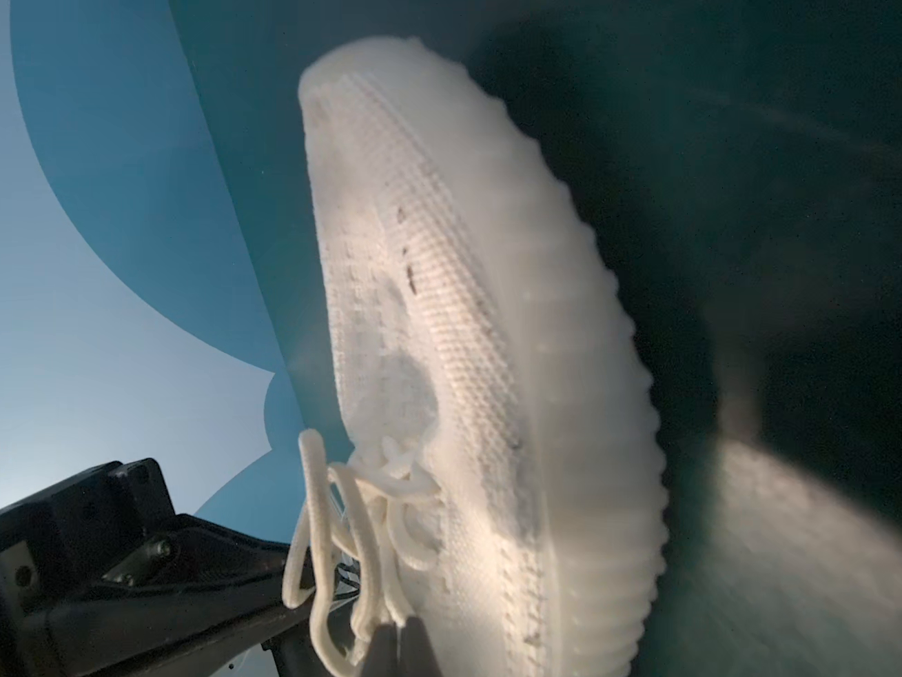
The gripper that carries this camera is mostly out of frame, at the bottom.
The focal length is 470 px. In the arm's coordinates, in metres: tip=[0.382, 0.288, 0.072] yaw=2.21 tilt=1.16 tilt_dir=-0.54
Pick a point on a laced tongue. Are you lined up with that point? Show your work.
Laced tongue: pixel (366, 532)
Spot straight below the gripper: (502, 580)
Offset right in the image ≈ -0.024 m
Offset up in the image ≈ -0.004 m
Image right, in the arm's axes = (cos(yaw), sin(yaw)) = (cos(2.21), sin(2.21)) = (-0.597, 0.803)
Image up, in the arm's axes = (-sin(yaw), cos(yaw)) = (-0.803, -0.597)
Move = offset right × image right + offset up × image up = -0.024 × (-0.597, 0.803) + (-0.004) × (-0.803, -0.597) = (0.018, -0.017) m
Target = tip + move = (0.382, 0.288) + (0.018, -0.017) = (0.400, 0.271) m
Length of the move = √(0.018² + (-0.017)²) = 0.025 m
Lined up (within 0.02 m)? 0.025 ≥ 0.02, so no
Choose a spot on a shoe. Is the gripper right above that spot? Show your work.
Shoe: pixel (499, 484)
Spot straight below the gripper: (502, 580)
Offset right in the image ≈ -0.009 m
Offset up in the image ≈ 0.024 m
Image right, in the arm's axes = (cos(yaw), sin(yaw)) = (cos(2.21), sin(2.21)) = (-0.597, 0.803)
Image up, in the arm's axes = (-sin(yaw), cos(yaw)) = (-0.803, -0.597)
Move = offset right × image right + offset up × image up = -0.009 × (-0.597, 0.803) + 0.024 × (-0.803, -0.597) = (-0.014, -0.022) m
Target = tip + move = (0.382, 0.288) + (-0.014, -0.022) = (0.368, 0.266) m
Length of the move = √((-0.014)² + (-0.022)²) = 0.026 m
Lined up (within 0.02 m)? 0.026 ≥ 0.02, so no
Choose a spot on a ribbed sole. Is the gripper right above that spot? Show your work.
Ribbed sole: pixel (549, 283)
Spot straight below the gripper: (502, 580)
Offset right in the image ≈ -0.021 m (as if seen from straight overhead; perspective puts the point's pixel right of the landing spot)
Offset up in the image ≈ 0.057 m
Image right, in the arm's axes = (cos(yaw), sin(yaw)) = (cos(2.21), sin(2.21)) = (-0.597, 0.803)
Image up, in the arm's axes = (-sin(yaw), cos(yaw)) = (-0.803, -0.597)
Move = offset right × image right + offset up × image up = -0.021 × (-0.597, 0.803) + 0.057 × (-0.803, -0.597) = (-0.033, -0.051) m
Target = tip + move = (0.382, 0.288) + (-0.033, -0.051) = (0.349, 0.237) m
Length of the move = √((-0.033)² + (-0.051)²) = 0.061 m
Lined up (within 0.02 m)? 0.061 ≥ 0.02, so no
